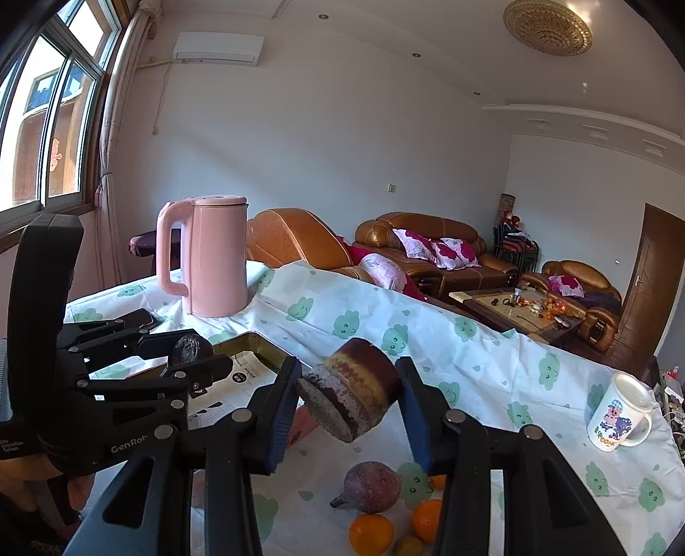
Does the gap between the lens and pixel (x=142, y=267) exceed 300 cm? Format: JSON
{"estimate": false}
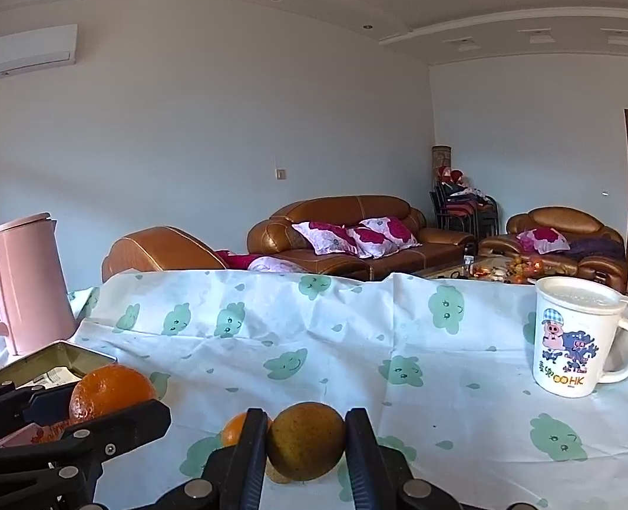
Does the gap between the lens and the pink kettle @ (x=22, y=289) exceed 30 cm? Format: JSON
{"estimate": true}
